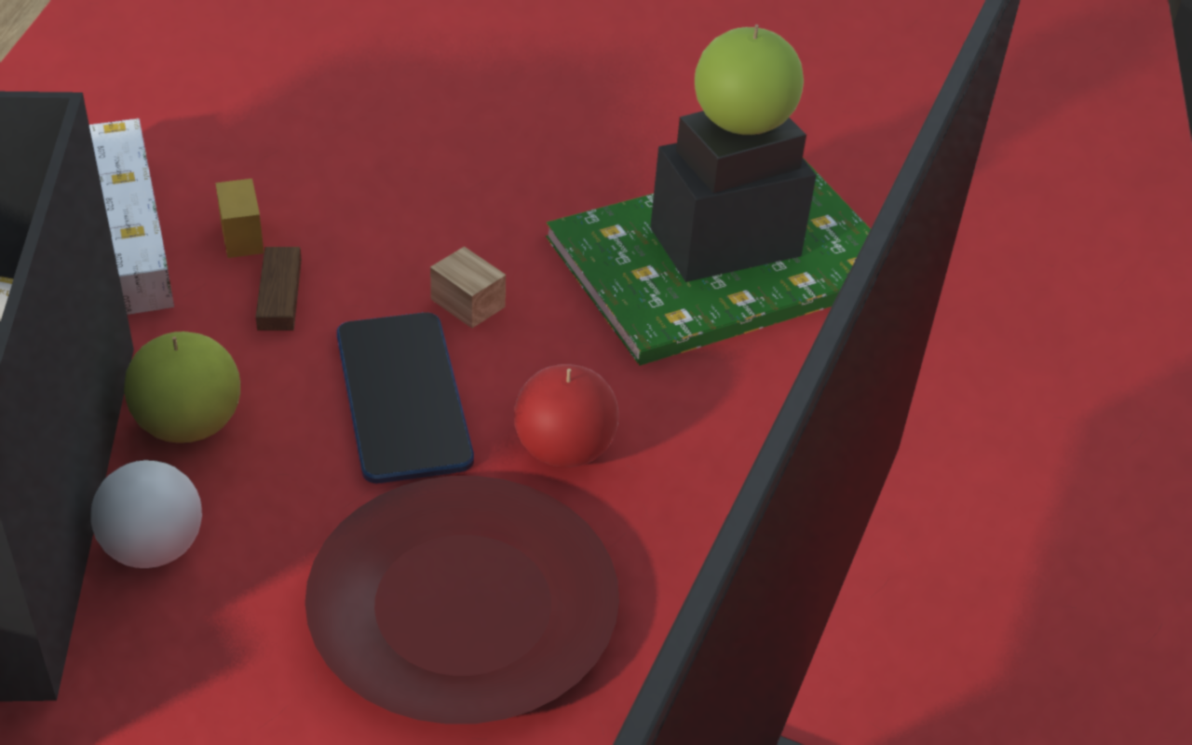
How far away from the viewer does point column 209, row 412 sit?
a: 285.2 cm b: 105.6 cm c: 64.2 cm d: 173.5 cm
b
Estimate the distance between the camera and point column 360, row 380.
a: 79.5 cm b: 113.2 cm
b
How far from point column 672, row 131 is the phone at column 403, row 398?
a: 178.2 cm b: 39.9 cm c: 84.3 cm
b
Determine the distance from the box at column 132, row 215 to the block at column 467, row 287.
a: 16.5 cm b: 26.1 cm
b
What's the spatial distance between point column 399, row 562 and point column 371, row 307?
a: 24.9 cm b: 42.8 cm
a
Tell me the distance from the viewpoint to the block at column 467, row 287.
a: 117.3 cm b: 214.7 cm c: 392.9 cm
a
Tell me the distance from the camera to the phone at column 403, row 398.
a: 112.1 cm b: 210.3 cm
a
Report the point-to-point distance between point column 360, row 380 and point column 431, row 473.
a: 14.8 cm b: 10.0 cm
b
